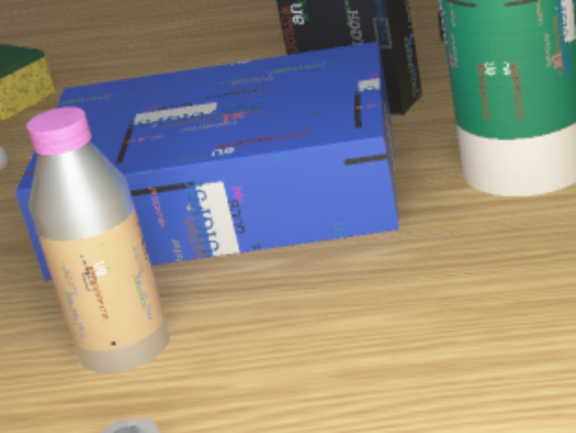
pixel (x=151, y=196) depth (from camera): 83 centimeters
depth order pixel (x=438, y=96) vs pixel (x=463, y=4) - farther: Pixel (x=438, y=96)
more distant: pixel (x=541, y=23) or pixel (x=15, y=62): Pixel (x=15, y=62)
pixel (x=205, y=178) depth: 82 centimeters
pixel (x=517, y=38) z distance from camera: 79 centimeters
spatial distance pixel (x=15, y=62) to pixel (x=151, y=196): 34 centimeters
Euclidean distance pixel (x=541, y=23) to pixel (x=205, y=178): 22 centimeters
